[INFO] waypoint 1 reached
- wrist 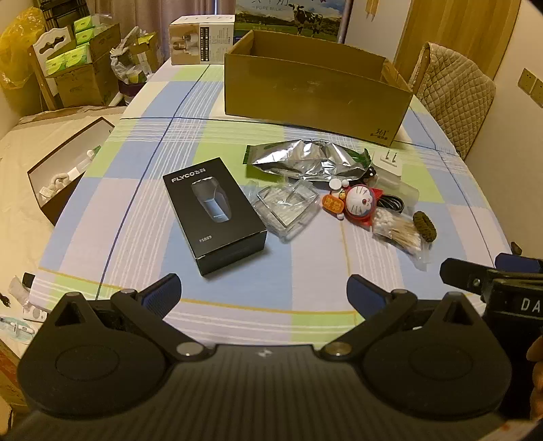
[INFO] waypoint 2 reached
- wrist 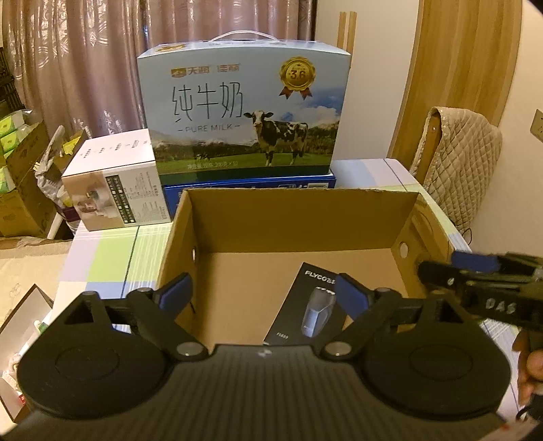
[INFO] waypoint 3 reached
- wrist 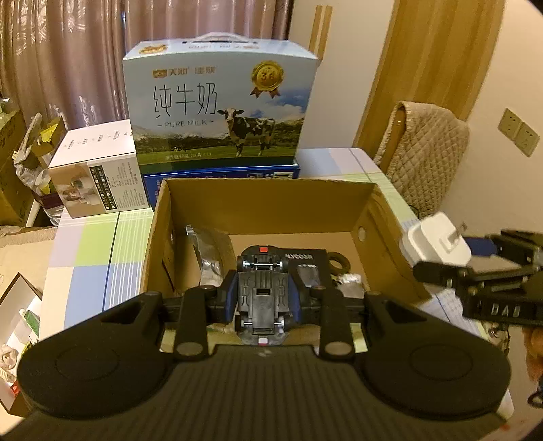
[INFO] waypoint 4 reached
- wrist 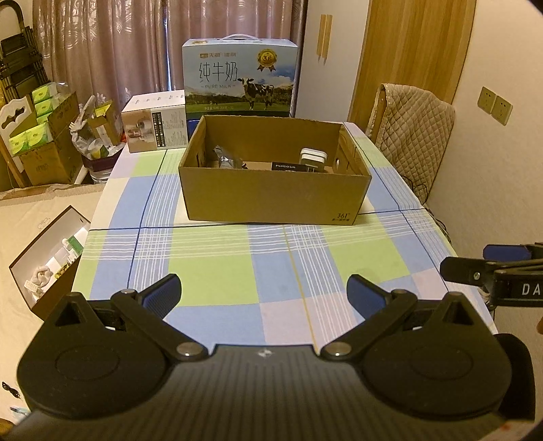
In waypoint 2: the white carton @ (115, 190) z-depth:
36.4 cm
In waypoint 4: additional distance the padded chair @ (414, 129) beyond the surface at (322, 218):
34.8 cm
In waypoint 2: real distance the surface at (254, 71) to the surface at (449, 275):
29.8 cm
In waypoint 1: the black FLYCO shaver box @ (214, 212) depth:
26.6 cm
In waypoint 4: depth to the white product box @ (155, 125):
60.3 cm
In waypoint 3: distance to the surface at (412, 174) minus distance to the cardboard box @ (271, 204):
32.7 cm
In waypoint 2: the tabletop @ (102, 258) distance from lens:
37.1 cm
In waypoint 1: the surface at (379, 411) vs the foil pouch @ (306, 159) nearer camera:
the surface at (379, 411)
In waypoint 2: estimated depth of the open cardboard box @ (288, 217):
34.4 cm
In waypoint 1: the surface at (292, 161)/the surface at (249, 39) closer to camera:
the surface at (292, 161)
